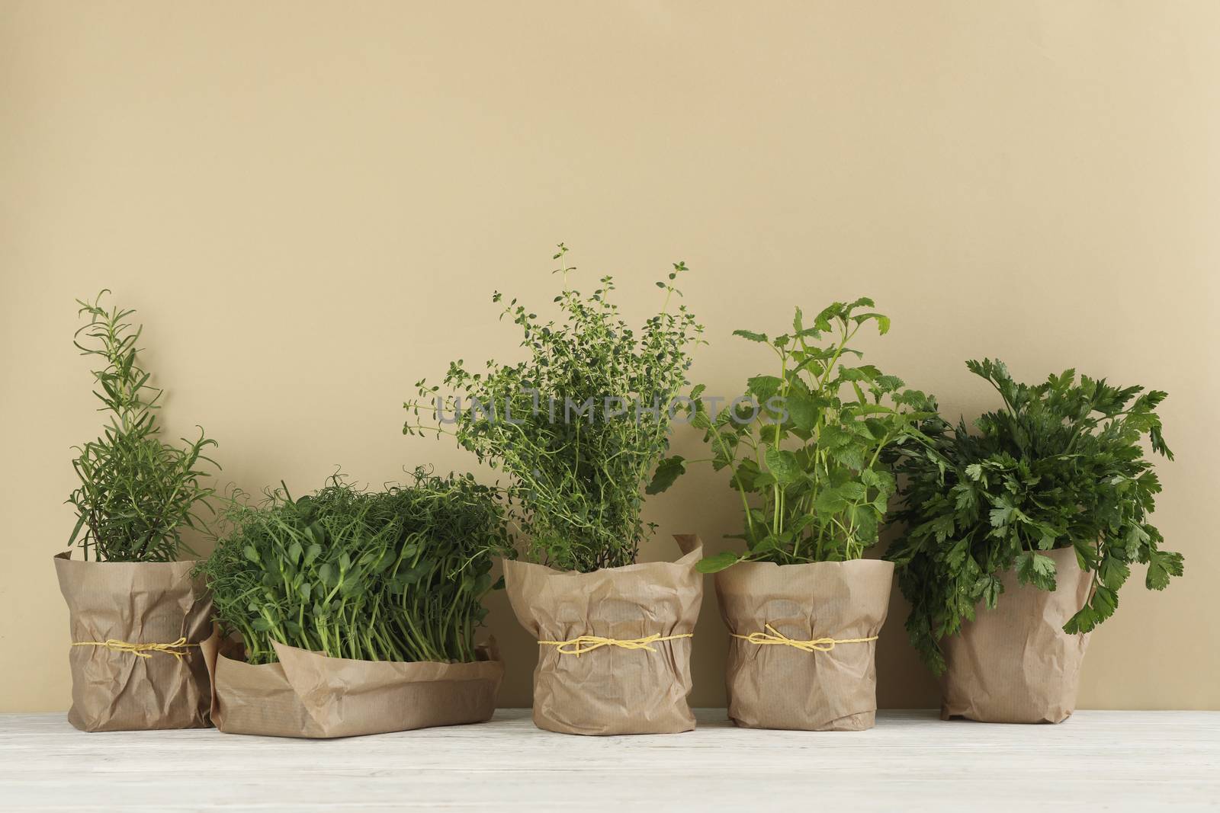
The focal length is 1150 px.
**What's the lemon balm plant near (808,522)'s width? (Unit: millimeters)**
Around 171 mm.

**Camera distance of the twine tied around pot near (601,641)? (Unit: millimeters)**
Around 830 mm.

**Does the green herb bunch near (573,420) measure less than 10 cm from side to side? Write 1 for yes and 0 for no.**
0

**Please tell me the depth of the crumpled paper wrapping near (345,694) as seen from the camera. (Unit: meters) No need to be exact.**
Around 0.83 m.

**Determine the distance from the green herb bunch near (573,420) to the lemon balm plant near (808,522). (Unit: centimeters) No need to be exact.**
Around 19 cm.

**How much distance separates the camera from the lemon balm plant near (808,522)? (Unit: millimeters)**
Around 856 mm.

